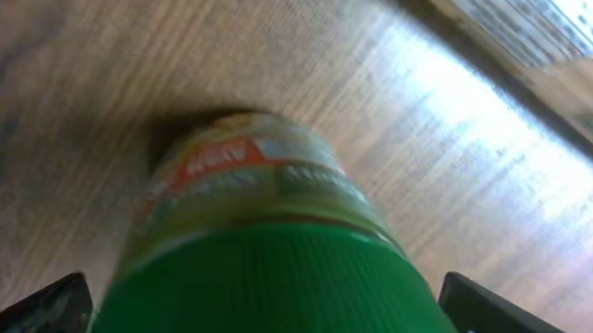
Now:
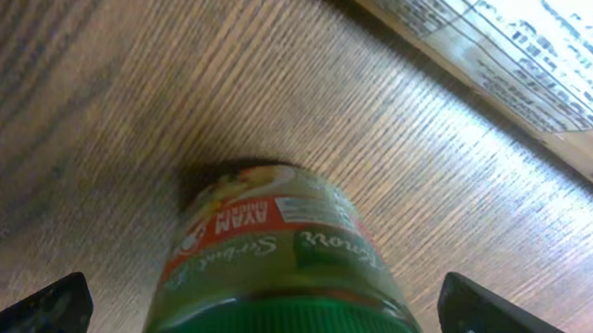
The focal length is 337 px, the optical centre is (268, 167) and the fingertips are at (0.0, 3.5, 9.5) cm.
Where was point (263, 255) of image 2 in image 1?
[243, 188]
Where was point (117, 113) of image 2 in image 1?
[75, 57]
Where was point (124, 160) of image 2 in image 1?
[86, 112]
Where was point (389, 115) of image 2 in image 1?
[371, 58]
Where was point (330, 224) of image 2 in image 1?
[314, 161]
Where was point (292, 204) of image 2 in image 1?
[272, 143]
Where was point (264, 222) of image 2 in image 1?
[242, 159]
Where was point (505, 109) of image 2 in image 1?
[491, 42]
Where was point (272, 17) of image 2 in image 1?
out of view
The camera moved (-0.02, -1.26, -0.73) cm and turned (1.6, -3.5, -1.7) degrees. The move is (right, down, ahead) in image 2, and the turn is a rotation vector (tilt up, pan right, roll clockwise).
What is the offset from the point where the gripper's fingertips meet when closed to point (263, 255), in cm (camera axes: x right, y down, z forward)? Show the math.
Same point in image 1: (243, 188)
Lens distortion: small
Without the rotation = (243, 188) rotated by (-1.6, 3.5, 1.7) degrees = (263, 197)
Shift in y = 197 - 255 = -58 px
Pixels from centre = 197 - 167 = 30 px
Depth = (focal length × move down - pixels from centre × move ahead) / shift = (337 × (-1.26) - 30 × (-0.73)) / (-58) = (-424.62 - (-21.9)) / (-58) = -402.72 / (-58) = 6.9 cm
Right of the camera = (x - centre x) × depth / focal length = (263 - 268) × 6.9 / 337 = -0.1 cm
Down from the camera = (y - centre y) × depth / focal length = (255 - 167) × 6.9 / 337 = 1.8 cm
Offset = (right, down, depth) - fingertips = (-0.1, 1.8, 6.9) - (0.0, 3.5, 9.5) = (-0.1, -1.7, -2.6) cm
If I closed now, would that point be between the fingertips? no
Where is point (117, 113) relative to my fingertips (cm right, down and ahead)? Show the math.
Same point in image 1: (75, 57)
Lens distortion: small
Without the rotation = (75, 57) rotated by (-1.6, 3.5, 1.7) degrees = (106, 65)
Shift in y = 65 - 113 = -48 px
Pixels from centre = 65 - 167 = -102 px
Depth = (focal length × move down - pixels from centre × move ahead) / shift = (337 × (-1.26) - (-102) × (-0.73)) / (-48) = (-424.62 - 74.46) / (-48) = -499.08 / (-48) = 10.4 cm
Right of the camera = (x - centre x) × depth / focal length = (117 - 268) × 10.4 / 337 = -4.7 cm
Down from the camera = (y - centre y) × depth / focal length = (113 - 167) × 10.4 / 337 = -1.7 cm
Offset = (right, down, depth) - fingertips = (-4.7, -1.7, 10.4) - (0.0, 3.5, 9.5) = (-4.7, -5.2, 0.9) cm
If I closed now, would that point be between the fingertips? no
